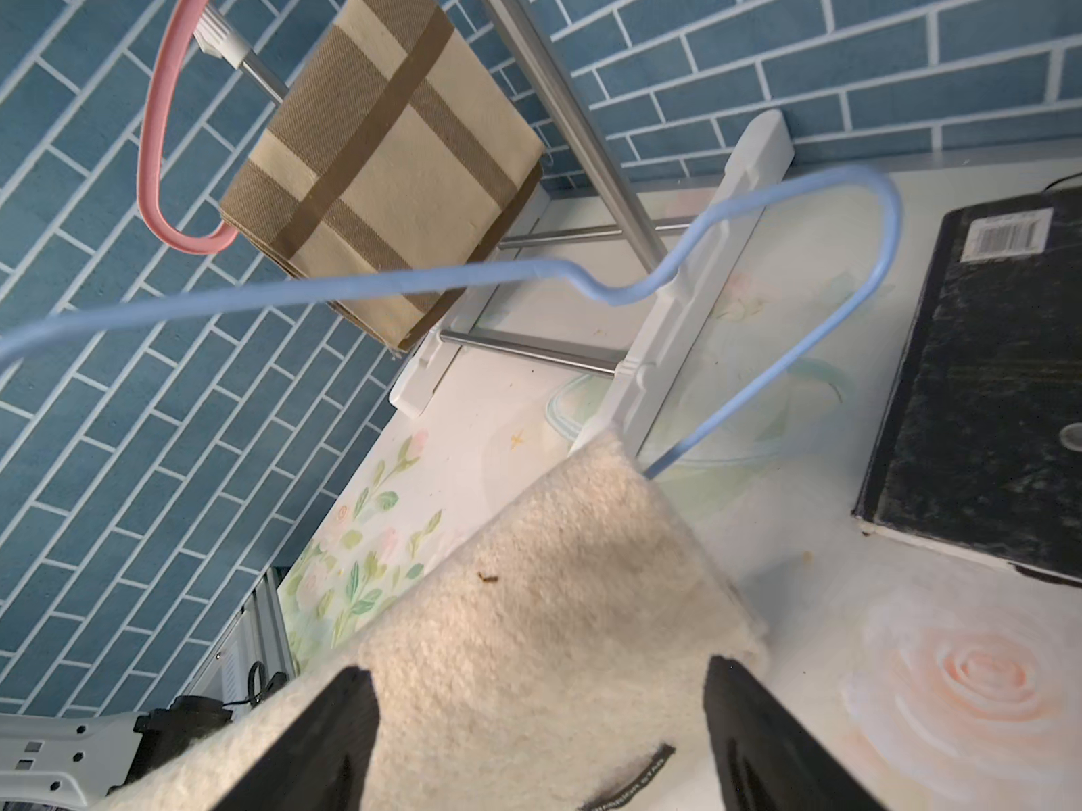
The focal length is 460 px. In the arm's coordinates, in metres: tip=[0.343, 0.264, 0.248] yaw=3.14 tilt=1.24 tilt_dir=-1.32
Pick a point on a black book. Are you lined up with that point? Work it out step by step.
Black book: at (1019, 468)
Where the gripper would land, going straight down: (791, 771)
Gap right in the image: about 0.148 m
Gap up in the image: about 0.107 m
Image right, in the arm's axes = (cos(yaw), sin(yaw)) = (cos(3.14), sin(3.14)) = (-1.000, 0.002)
Image up, in the arm's axes = (-sin(yaw), cos(yaw)) = (-0.002, -1.000)
Move = gap right * image right + gap up * image up = 0.148 * (-1.000, 0.002) + 0.107 * (-0.002, -1.000) = (-0.148, -0.107) m
New position = tip + move = (0.343, 0.264) + (-0.148, -0.107) = (0.195, 0.157) m
Length of the move = sqrt((-0.148)^2 + (-0.107)^2) = 0.183 m
Lined up (within 0.02 m)? 0.183 >= 0.02, so no
